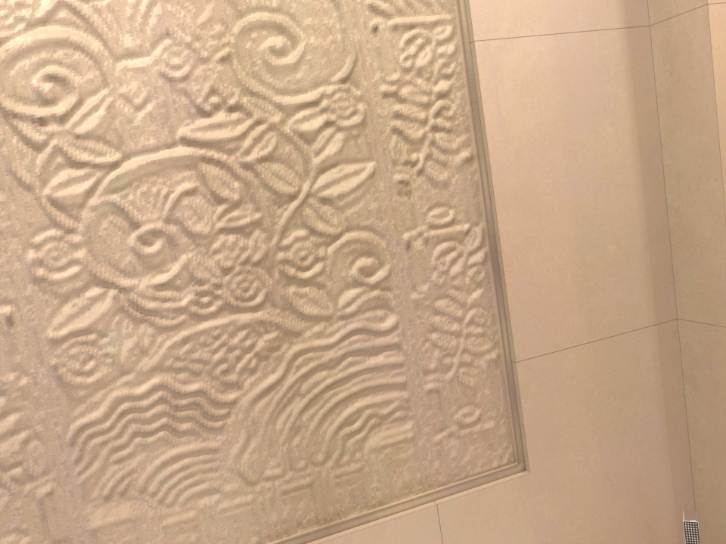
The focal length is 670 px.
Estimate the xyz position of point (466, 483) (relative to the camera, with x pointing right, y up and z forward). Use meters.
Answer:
(0.21, -0.43, 1.36)

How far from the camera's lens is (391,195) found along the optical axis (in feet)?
4.19

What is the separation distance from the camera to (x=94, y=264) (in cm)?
111

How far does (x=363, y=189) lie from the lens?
1.26 metres

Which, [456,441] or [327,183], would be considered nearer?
[327,183]

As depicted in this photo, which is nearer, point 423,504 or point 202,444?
point 202,444

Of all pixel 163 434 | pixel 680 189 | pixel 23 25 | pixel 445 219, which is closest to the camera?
pixel 23 25

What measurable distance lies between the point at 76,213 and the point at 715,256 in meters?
1.22

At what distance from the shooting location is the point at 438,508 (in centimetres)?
133

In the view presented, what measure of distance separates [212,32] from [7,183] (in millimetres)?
416

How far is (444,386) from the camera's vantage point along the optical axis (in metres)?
1.34

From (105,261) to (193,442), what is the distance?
0.35 metres

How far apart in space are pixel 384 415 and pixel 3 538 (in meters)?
0.68

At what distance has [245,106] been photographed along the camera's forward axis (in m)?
1.17

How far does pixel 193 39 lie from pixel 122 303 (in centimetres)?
46

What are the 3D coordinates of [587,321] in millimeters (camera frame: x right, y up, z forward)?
(477, -105, 1416)

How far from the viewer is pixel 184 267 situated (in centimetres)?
116

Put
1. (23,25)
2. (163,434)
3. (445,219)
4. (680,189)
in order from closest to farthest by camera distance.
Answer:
(23,25) → (163,434) → (445,219) → (680,189)

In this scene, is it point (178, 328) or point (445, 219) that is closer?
point (178, 328)

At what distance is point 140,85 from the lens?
112cm

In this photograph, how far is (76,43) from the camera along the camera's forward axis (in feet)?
3.54

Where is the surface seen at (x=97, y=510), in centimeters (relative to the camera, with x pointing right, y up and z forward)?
(-45, -41, 114)

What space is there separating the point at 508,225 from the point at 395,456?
0.51 m
